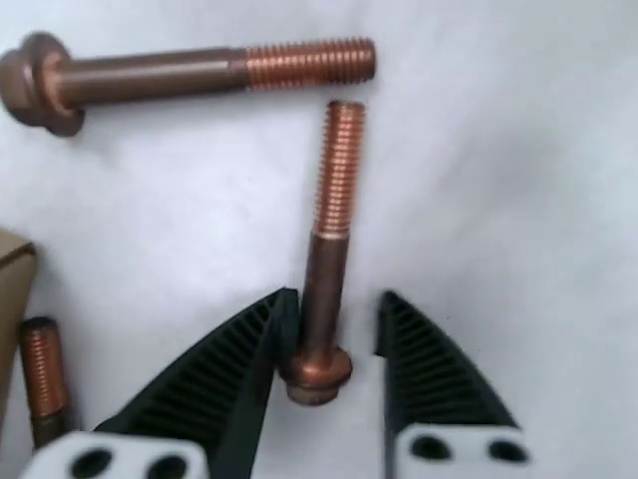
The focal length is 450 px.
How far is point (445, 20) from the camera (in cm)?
11.5
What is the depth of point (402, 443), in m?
0.075
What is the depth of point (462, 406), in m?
0.089
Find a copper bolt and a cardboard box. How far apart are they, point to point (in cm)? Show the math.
Copper bolt: at (320, 366), depth ≈ 13.6 cm
Cardboard box: at (16, 249), depth ≈ 12.8 cm
Gap across the image ≈ 9.3 cm
Depth gap = 13.6 - 12.8 = 0.8 cm
Distance = √(gap across the image² + depth gap²) = √(9.3² + 0.8²) = 9.3 cm
